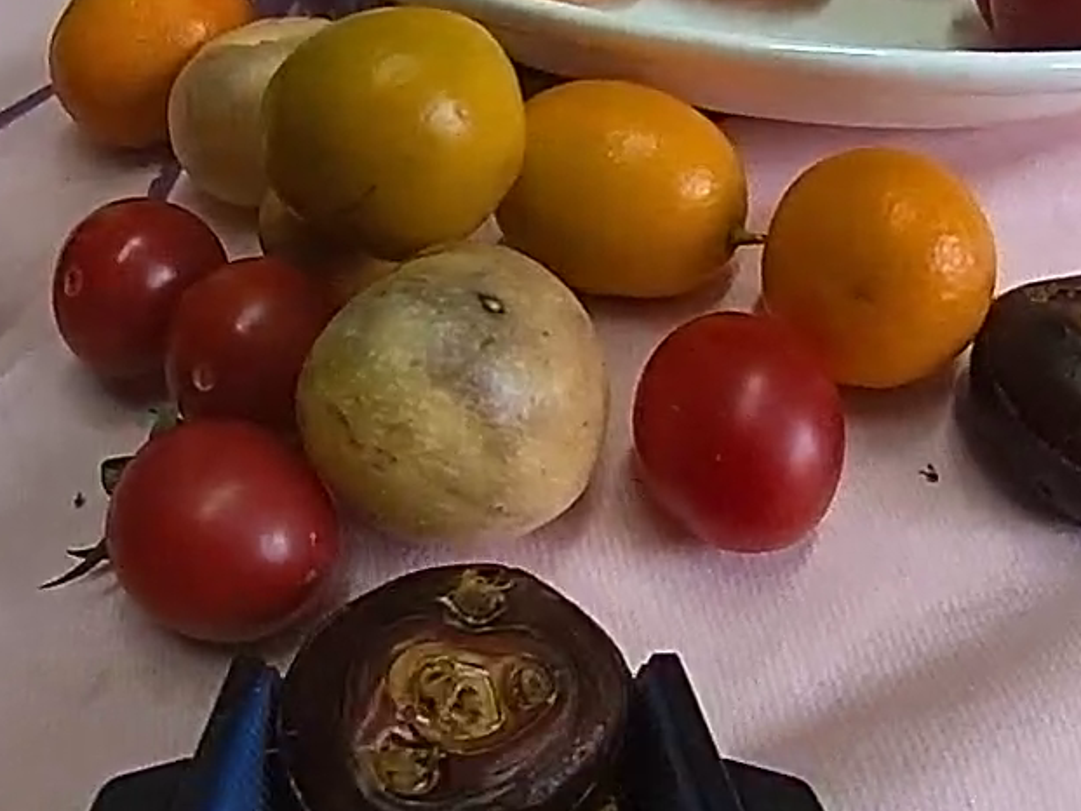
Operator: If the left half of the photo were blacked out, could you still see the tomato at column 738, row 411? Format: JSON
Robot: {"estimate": "yes"}
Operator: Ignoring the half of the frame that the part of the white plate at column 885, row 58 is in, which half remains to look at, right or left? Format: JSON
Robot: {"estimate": "left"}
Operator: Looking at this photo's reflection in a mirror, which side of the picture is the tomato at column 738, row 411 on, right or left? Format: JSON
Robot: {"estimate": "left"}
